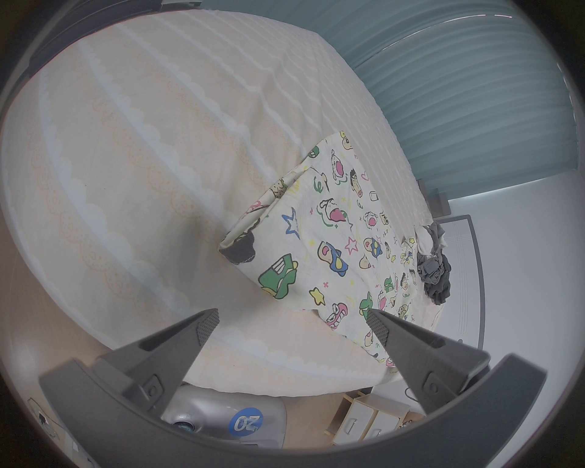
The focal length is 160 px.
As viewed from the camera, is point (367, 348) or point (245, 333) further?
point (367, 348)

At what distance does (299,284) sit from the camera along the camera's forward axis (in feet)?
0.52

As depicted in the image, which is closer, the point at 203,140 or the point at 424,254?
the point at 203,140

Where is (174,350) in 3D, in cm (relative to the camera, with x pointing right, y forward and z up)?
(-5.1, 4.9, -5.1)

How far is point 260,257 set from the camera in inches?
4.40

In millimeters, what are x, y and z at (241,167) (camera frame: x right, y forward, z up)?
(-51, 146, 67)

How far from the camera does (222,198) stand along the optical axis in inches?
5.13

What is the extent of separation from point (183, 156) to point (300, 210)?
0.12m

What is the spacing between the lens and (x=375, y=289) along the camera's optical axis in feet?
0.86

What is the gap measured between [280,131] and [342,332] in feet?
0.96

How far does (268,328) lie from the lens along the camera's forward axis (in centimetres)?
13.8

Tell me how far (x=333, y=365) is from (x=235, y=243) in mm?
225

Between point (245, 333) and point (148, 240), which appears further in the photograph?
point (245, 333)

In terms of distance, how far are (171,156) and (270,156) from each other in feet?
0.34

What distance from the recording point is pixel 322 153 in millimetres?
230

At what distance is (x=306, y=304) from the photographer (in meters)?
0.15

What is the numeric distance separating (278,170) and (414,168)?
1812 mm

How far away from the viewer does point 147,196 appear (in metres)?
0.09

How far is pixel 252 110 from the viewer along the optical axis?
164 mm

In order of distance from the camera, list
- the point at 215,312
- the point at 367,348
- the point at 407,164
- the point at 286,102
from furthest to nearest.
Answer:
the point at 407,164, the point at 367,348, the point at 286,102, the point at 215,312

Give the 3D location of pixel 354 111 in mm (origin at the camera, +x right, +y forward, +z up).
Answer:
(205, 421, 406)

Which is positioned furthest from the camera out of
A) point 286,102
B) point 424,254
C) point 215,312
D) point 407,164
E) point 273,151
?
point 407,164

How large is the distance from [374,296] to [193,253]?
0.939 ft
